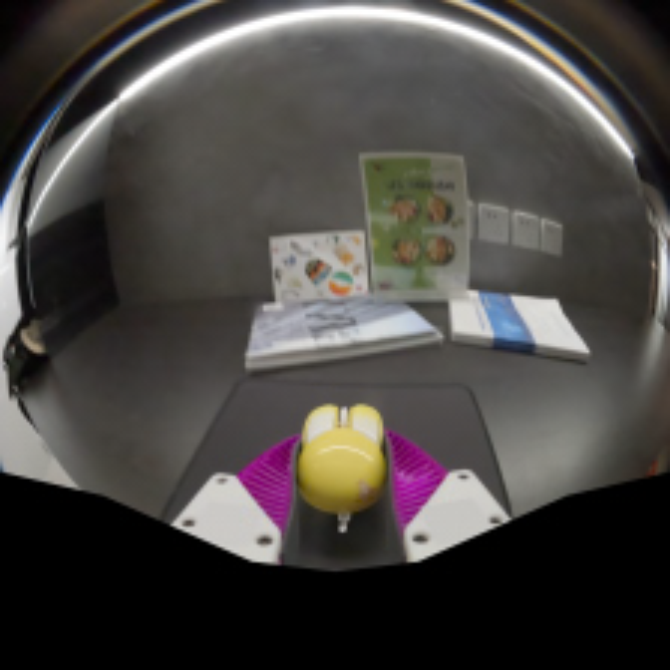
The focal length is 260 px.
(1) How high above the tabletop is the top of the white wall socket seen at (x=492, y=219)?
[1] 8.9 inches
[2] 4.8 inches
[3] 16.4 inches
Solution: [1] 8.9 inches
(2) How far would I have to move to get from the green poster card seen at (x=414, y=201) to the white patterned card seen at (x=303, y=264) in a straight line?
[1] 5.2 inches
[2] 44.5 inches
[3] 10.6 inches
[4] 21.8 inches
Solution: [3] 10.6 inches
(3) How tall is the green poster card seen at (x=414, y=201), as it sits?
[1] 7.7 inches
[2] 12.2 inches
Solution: [2] 12.2 inches
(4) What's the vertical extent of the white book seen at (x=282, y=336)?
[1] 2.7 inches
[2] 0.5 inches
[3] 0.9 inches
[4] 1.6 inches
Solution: [3] 0.9 inches
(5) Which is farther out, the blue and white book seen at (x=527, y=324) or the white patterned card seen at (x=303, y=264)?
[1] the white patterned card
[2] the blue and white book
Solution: [1] the white patterned card
